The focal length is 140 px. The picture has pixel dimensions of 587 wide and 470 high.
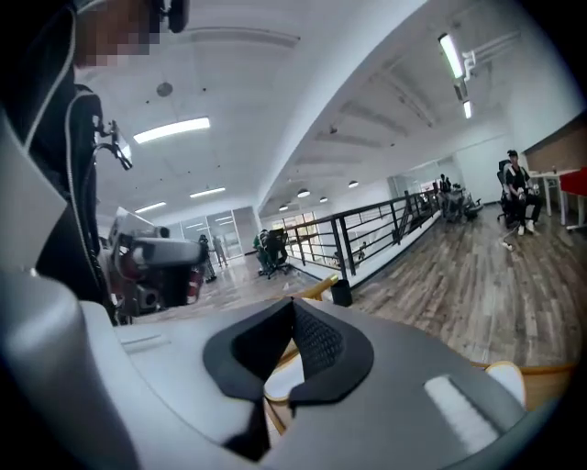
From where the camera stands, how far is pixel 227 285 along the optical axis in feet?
9.774

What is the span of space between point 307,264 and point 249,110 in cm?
354.1

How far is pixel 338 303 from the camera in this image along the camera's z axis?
4.524 feet

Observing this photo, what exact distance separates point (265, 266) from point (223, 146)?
3.452m

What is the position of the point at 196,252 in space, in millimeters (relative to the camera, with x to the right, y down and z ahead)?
(-113, 28, 139)

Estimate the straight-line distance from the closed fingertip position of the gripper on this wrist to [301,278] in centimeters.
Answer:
255.4

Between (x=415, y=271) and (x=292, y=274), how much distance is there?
2.181 m

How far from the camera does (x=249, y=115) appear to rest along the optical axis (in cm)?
246.1

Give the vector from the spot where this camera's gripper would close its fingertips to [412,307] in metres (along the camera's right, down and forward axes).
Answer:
(1.083, 0.674, 0.824)

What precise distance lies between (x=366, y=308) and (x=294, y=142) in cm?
240.0

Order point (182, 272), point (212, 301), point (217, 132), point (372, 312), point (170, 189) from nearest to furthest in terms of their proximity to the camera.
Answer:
point (182, 272) → point (372, 312) → point (212, 301) → point (217, 132) → point (170, 189)

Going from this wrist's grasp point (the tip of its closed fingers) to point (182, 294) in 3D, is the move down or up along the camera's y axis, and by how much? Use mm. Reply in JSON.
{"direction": "down", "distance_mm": 39}

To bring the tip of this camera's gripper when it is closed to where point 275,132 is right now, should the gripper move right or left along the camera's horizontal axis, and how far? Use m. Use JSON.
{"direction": "left", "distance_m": 0.394}

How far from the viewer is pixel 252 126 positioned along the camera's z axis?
2.831 m

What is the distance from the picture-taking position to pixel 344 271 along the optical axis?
174.2cm

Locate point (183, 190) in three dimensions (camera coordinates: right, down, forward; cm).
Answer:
(-445.9, -153.6, 457.9)

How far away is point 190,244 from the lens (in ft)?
0.455

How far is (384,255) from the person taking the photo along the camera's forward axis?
2.179 m

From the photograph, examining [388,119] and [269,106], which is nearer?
[269,106]

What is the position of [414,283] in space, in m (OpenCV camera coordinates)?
(1.394, 0.638, 1.252)

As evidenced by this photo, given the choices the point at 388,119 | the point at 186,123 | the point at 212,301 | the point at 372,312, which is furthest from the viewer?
the point at 388,119

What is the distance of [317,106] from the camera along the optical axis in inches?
50.26

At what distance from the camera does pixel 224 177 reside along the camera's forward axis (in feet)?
16.403

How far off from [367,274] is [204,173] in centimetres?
558.4

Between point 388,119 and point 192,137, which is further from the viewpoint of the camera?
point 388,119

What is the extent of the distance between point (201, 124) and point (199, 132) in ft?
4.787

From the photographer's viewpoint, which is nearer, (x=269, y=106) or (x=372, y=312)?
(x=372, y=312)
